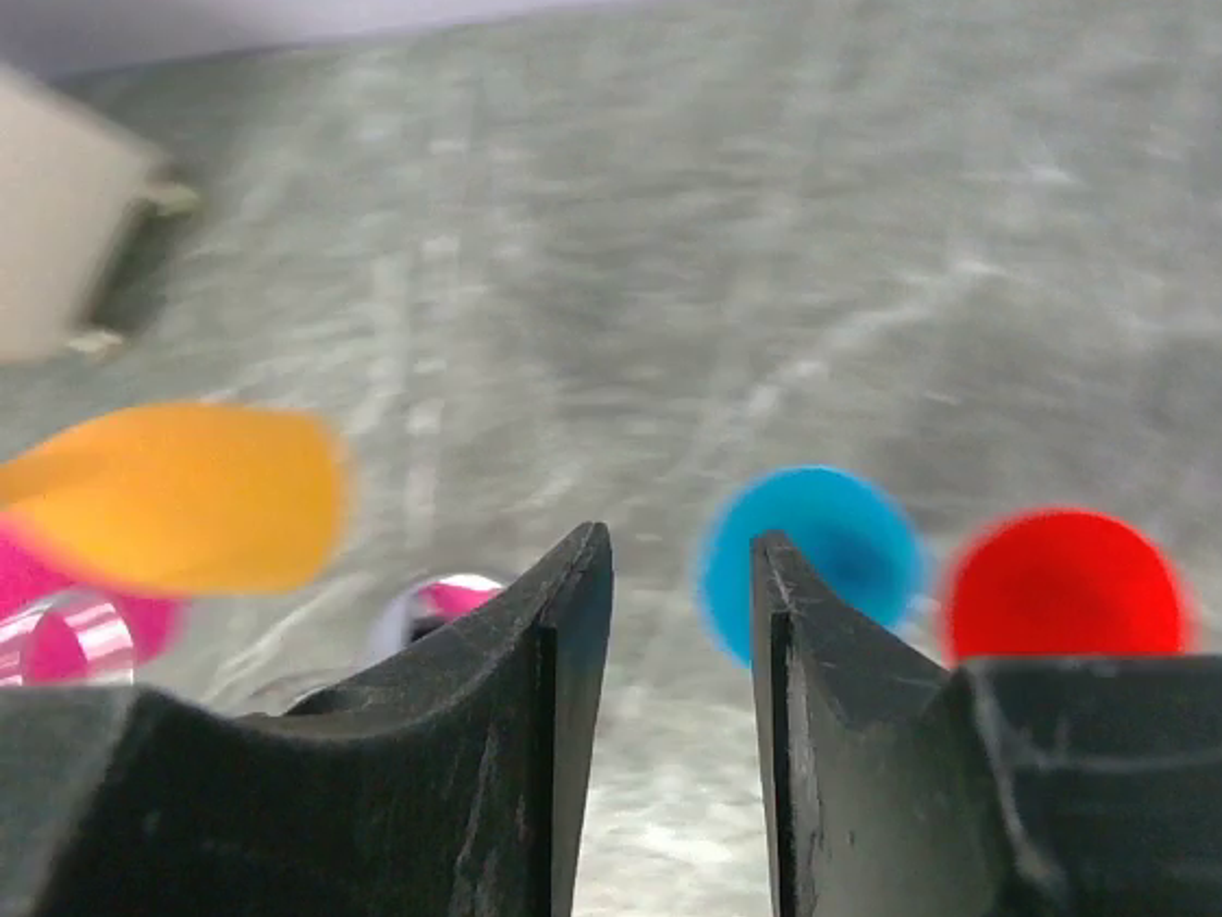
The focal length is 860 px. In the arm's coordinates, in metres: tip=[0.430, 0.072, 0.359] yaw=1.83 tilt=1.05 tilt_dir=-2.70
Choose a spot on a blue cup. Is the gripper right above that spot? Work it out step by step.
Blue cup: pixel (839, 519)
Going straight down, the gripper lands at: (853, 549)
Gap right in the image: about -0.005 m
Gap up in the image: about 0.012 m
Image right, in the arm's axes = (cos(yaw), sin(yaw)) = (cos(1.83), sin(1.83)) = (-0.256, 0.967)
Image up, in the arm's axes = (-sin(yaw), cos(yaw)) = (-0.967, -0.256)
Move = gap right * image right + gap up * image up = -0.005 * (-0.256, 0.967) + 0.012 * (-0.967, -0.256) = (-0.010, -0.008) m
Target = tip + move = (0.430, 0.072) + (-0.010, -0.008) = (0.420, 0.064) m
Distance to move = sqrt((-0.010)^2 + (-0.008)^2) = 0.013 m
Lined up (within 0.02 m)? 0.013 < 0.02, so yes
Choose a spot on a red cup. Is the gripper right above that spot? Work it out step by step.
Red cup: pixel (1061, 582)
Going straight down, the gripper lands at: (853, 549)
Gap right in the image: about 0.075 m
Gap up in the image: about -0.013 m
Image right, in the arm's axes = (cos(yaw), sin(yaw)) = (cos(1.83), sin(1.83)) = (-0.256, 0.967)
Image up, in the arm's axes = (-sin(yaw), cos(yaw)) = (-0.967, -0.256)
Move = gap right * image right + gap up * image up = 0.075 * (-0.256, 0.967) + (-0.013) * (-0.967, -0.256) = (-0.007, 0.076) m
Target = tip + move = (0.430, 0.072) + (-0.007, 0.076) = (0.423, 0.148) m
Distance to move = sqrt((-0.007)^2 + 0.076^2) = 0.076 m
Lined up (within 0.02 m)? 0.076 >= 0.02, so no
